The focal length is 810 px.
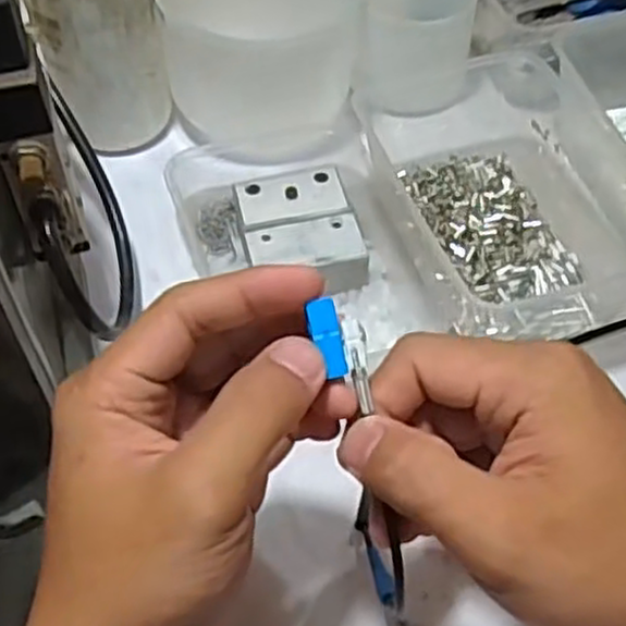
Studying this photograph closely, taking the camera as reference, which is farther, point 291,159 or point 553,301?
point 291,159

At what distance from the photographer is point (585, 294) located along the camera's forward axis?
17.71 inches

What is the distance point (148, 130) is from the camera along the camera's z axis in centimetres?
52.3

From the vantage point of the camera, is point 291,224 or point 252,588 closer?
point 252,588

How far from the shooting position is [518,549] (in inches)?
8.76

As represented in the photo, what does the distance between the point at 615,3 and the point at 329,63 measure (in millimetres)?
207

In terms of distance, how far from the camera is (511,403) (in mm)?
243

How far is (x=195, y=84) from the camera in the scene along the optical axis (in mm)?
500

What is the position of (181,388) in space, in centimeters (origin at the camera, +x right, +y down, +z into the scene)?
(-4.4, 2.5, 26.9)

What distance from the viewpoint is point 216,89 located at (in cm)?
50.1

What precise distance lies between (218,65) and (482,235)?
7.44 inches

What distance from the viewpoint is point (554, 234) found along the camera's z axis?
18.85 inches

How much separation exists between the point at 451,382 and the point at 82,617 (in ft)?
0.41

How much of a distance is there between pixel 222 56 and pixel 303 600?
0.31 m

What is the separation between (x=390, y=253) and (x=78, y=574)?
29.3 centimetres

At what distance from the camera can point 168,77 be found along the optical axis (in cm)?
50.8

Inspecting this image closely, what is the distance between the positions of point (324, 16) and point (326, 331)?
298 millimetres

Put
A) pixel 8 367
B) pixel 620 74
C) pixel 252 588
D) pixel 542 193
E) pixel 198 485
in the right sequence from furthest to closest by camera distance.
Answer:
pixel 620 74
pixel 542 193
pixel 252 588
pixel 8 367
pixel 198 485

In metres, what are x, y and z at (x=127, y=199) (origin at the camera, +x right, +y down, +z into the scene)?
(-0.114, -0.070, 0.499)

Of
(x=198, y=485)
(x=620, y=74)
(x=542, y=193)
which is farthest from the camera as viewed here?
(x=620, y=74)

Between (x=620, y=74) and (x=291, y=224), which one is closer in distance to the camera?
(x=291, y=224)

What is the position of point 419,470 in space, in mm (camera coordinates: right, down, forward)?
(30, 45, 233)

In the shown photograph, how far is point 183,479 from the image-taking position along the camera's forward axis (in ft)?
0.72
